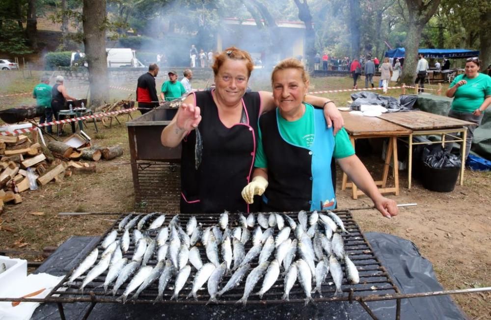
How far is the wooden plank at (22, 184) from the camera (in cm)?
639.8
